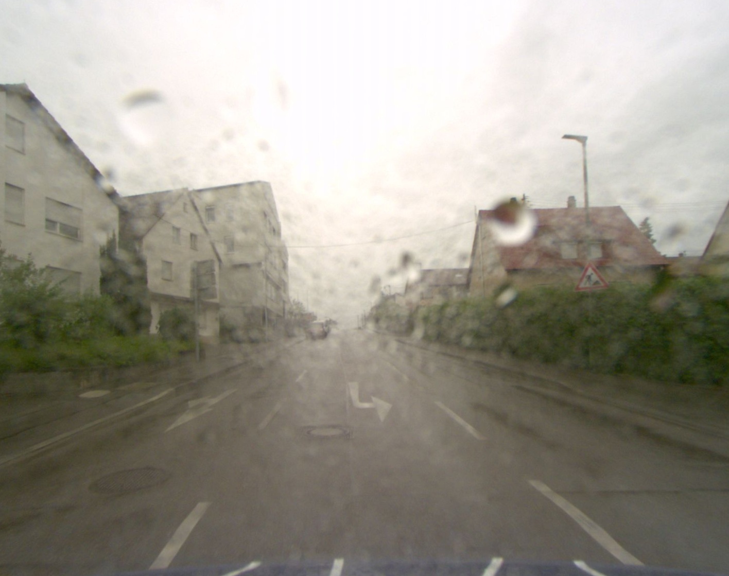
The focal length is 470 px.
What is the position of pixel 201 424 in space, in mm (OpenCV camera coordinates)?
(-2896, 2409, 7936)

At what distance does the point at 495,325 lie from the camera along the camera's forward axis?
61.8ft

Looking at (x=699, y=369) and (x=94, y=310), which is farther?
(x=94, y=310)

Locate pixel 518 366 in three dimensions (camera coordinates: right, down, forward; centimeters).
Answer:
(491, 257, 1521)

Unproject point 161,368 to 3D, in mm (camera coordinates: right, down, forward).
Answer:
(-6973, 2760, 15504)

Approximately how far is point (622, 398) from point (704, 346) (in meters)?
2.15

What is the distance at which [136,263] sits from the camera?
19348 millimetres

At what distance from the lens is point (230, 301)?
1772 inches

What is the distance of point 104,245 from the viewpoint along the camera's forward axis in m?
20.8

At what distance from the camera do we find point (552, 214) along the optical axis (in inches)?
1412

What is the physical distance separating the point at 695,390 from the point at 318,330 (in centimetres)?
3792

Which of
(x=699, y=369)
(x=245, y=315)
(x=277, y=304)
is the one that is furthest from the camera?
(x=277, y=304)

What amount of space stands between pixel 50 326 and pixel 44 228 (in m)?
8.49

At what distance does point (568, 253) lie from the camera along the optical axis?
3175 cm

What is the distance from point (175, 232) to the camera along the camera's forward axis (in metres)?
33.7

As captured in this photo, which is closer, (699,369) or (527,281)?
(699,369)

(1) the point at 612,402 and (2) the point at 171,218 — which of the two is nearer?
(1) the point at 612,402

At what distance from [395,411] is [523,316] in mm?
8836

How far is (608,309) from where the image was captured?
1168cm

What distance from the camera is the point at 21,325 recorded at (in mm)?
11195

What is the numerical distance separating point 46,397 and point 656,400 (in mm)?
13965

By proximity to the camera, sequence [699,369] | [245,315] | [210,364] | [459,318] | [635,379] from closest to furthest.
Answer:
[699,369] → [635,379] → [210,364] → [459,318] → [245,315]

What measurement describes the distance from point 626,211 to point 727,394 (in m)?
30.0
